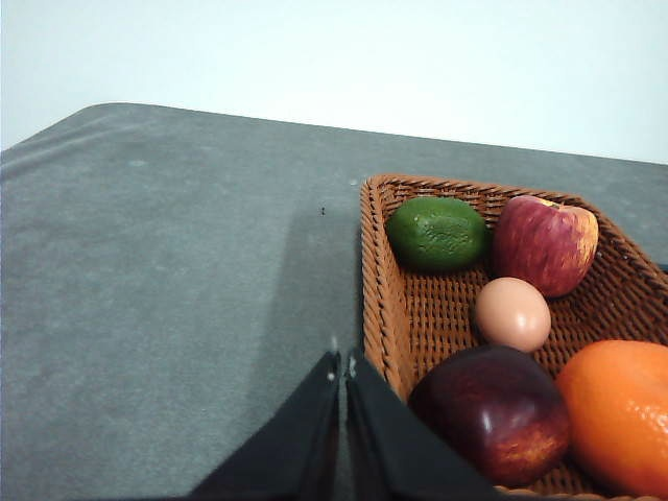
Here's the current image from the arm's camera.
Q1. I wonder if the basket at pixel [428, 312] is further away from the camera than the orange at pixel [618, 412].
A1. Yes.

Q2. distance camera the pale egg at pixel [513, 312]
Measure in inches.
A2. About 11 inches.

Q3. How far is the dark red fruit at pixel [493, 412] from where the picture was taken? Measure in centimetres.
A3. Estimated at 19 centimetres.

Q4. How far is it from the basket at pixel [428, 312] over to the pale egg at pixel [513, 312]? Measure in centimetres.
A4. About 6 centimetres.

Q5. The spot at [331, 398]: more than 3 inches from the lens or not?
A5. Yes.

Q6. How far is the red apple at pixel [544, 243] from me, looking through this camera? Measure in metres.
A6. Somewhere near 0.33 metres.

